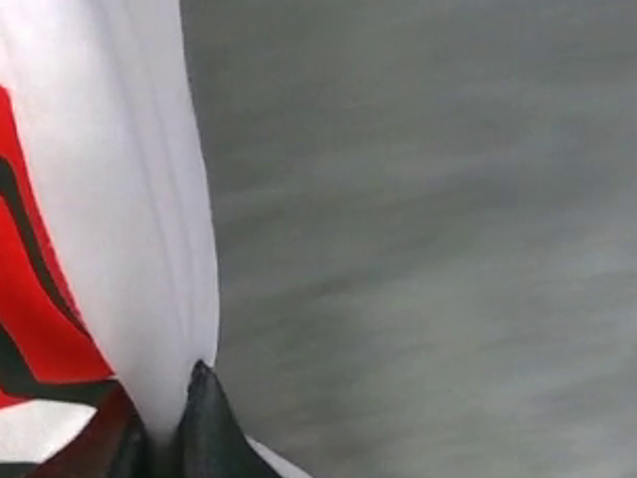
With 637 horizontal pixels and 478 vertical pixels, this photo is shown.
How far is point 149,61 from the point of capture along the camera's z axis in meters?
0.13

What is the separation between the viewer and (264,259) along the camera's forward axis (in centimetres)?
16.1

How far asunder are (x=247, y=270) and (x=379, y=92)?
42 mm

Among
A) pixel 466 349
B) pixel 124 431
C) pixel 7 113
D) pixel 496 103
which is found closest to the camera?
pixel 124 431

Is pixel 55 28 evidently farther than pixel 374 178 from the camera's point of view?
No

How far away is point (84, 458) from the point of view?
0.10 m

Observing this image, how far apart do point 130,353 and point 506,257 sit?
0.08 meters

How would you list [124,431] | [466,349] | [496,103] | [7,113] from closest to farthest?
[124,431], [7,113], [496,103], [466,349]

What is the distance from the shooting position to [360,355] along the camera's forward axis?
17.6 centimetres

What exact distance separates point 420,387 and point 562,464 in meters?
0.05

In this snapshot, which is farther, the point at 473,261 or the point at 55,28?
the point at 473,261

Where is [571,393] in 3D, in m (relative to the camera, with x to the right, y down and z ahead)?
(0.057, 0.035, 0.193)

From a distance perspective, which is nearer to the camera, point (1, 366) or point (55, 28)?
point (55, 28)

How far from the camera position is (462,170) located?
163 millimetres

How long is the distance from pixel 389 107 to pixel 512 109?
0.02m

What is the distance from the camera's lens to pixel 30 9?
0.399ft

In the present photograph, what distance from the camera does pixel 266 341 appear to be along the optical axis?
16.9 cm

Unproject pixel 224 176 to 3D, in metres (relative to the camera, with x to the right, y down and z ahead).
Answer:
(-0.018, -0.011, 0.152)

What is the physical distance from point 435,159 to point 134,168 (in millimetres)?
59

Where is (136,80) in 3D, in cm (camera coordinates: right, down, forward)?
(-2.9, -2.5, 12.9)

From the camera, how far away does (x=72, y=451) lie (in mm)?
98

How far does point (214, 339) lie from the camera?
0.15 meters
